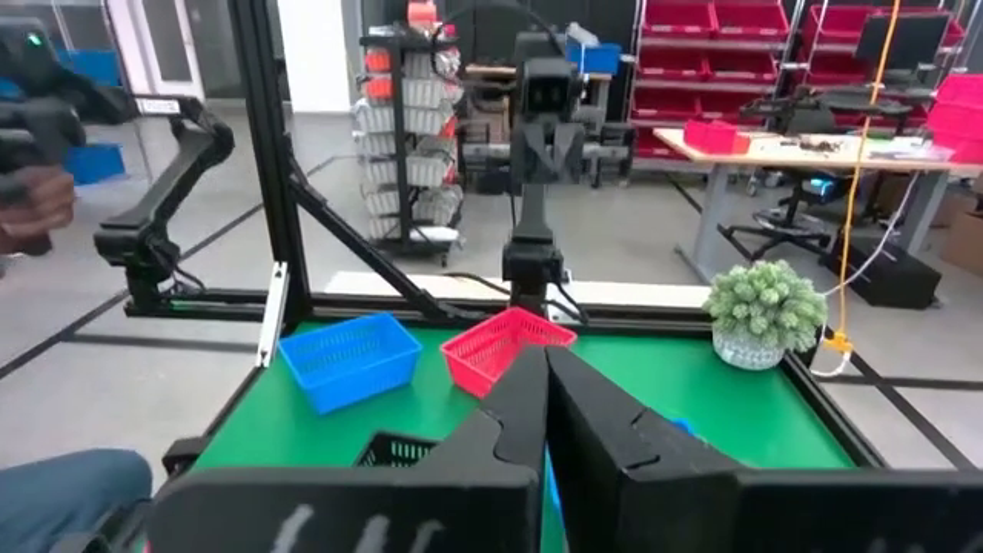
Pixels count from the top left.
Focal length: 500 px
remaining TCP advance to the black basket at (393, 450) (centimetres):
30.7
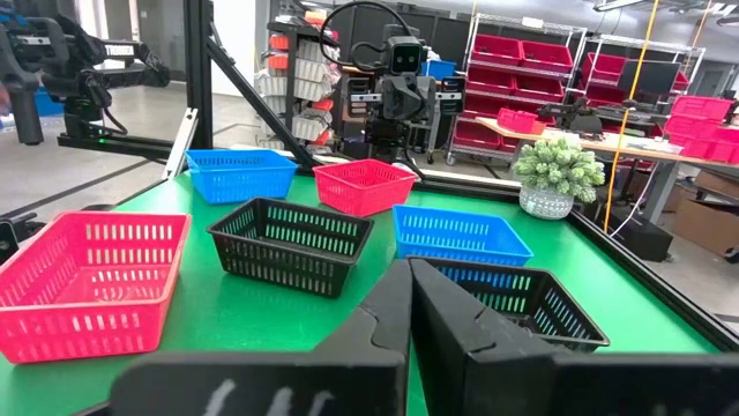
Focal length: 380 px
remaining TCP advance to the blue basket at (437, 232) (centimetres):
35.8
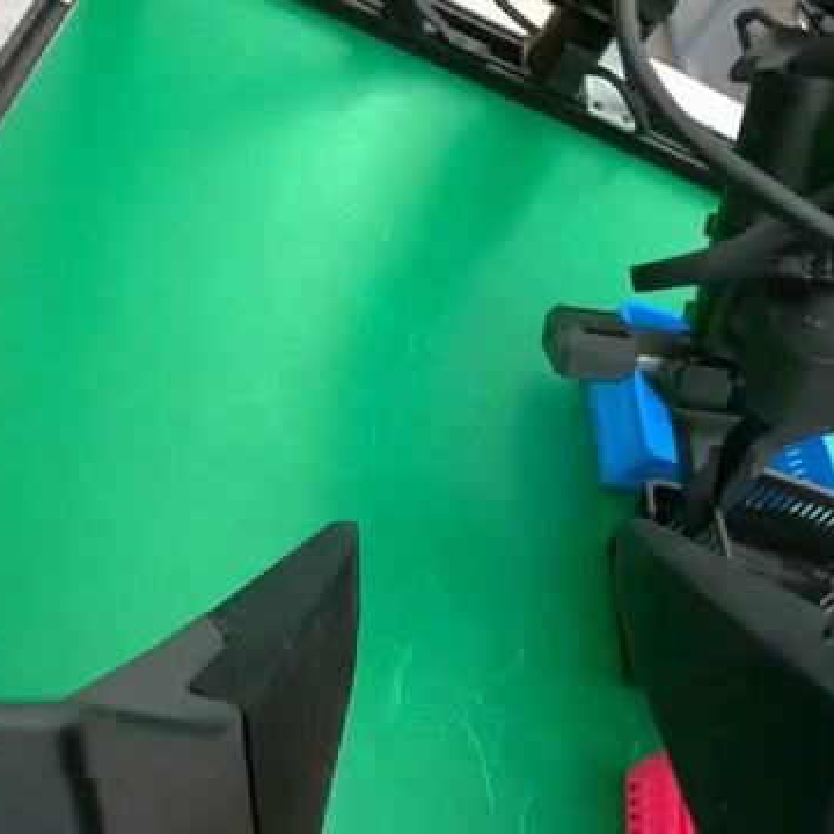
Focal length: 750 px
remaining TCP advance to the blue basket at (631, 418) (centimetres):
30.7
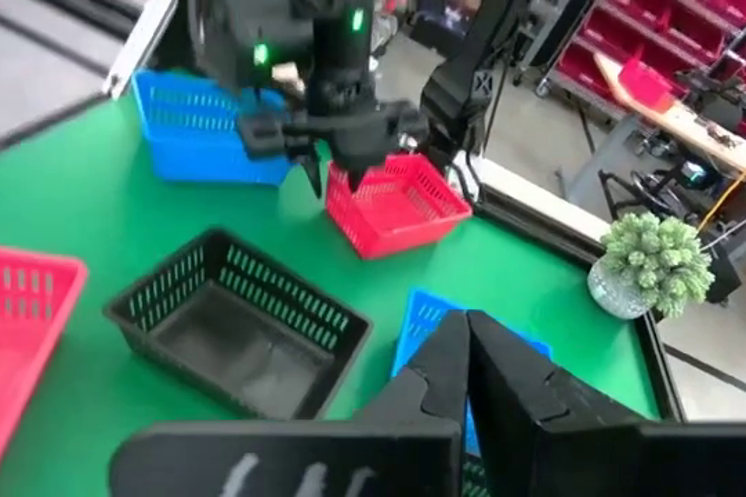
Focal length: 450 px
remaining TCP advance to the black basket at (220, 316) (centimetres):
22.4
